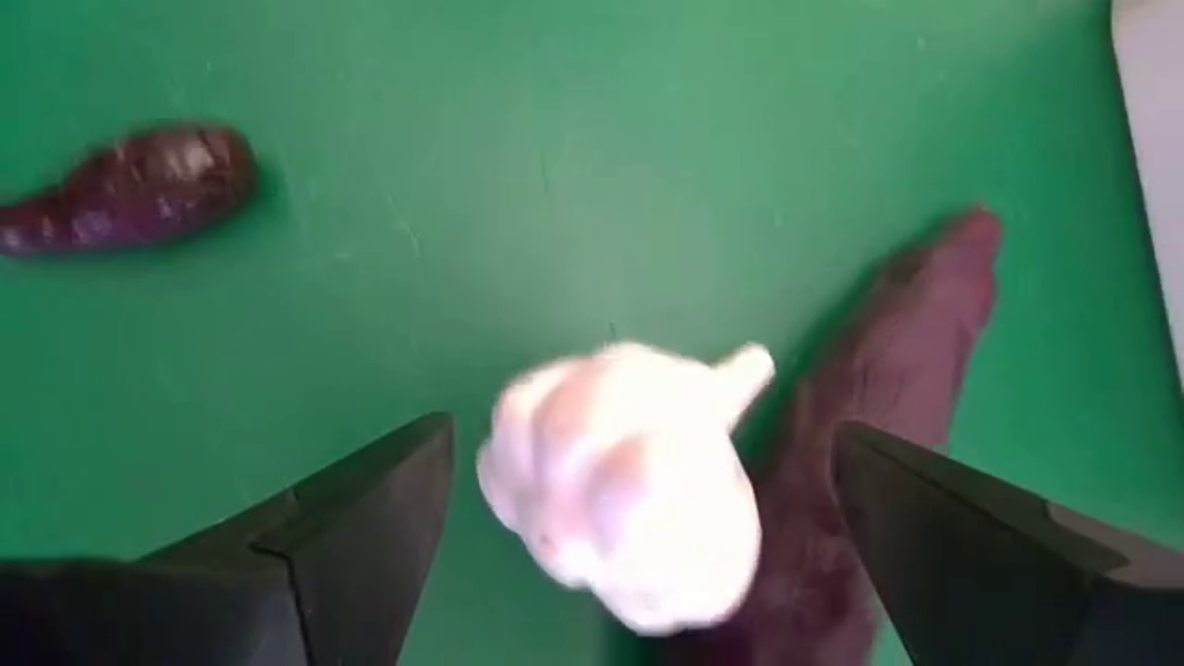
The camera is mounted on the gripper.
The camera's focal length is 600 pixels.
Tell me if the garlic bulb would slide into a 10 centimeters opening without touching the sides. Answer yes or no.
Yes.
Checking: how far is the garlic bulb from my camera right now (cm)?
9.5 centimeters.
